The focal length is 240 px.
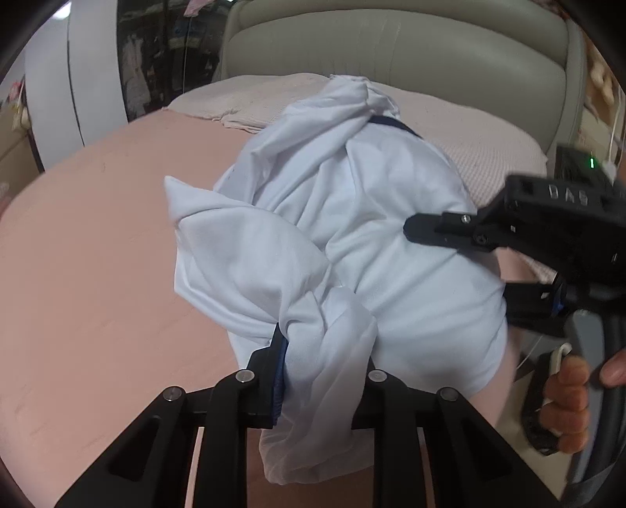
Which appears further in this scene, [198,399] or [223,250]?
[223,250]

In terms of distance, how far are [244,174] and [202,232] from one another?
0.180 feet

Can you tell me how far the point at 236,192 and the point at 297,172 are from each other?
1.60 inches

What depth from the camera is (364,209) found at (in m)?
0.140

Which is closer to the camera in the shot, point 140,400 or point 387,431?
point 387,431

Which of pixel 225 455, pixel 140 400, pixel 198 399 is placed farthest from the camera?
pixel 140 400

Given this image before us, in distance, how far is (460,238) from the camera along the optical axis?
0.111m

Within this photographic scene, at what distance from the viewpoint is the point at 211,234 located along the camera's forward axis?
10.9cm

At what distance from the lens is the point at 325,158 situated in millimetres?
149

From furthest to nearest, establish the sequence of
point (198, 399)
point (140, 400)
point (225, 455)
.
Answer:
point (140, 400), point (198, 399), point (225, 455)

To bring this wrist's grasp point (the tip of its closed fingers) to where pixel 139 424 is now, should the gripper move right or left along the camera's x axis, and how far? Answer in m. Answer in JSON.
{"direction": "left", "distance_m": 0.049}

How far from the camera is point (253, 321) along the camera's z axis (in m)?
0.107

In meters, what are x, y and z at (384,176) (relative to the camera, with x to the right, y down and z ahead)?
(0.047, -0.057, 0.140)

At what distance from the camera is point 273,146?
14.4cm

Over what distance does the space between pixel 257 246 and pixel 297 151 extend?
8.6 centimetres

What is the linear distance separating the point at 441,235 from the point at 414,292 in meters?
0.036

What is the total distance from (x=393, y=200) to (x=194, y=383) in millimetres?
167

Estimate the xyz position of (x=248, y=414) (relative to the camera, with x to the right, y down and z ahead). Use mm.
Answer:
(-18, 42, 58)

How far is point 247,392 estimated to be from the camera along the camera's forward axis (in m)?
0.065

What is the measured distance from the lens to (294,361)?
79 mm

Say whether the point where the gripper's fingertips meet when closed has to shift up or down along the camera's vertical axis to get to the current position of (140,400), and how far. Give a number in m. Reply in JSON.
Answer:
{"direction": "down", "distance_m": 0.051}

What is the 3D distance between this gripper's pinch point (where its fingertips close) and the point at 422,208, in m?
0.101

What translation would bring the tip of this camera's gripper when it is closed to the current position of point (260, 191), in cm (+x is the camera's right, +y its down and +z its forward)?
(-3.2, -8.4, 1.8)

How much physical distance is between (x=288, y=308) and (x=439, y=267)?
85 millimetres

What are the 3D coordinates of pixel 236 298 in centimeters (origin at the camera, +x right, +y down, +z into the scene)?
(-3.4, 1.4, 10.7)

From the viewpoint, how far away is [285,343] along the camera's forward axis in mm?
86

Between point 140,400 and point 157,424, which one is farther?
point 140,400
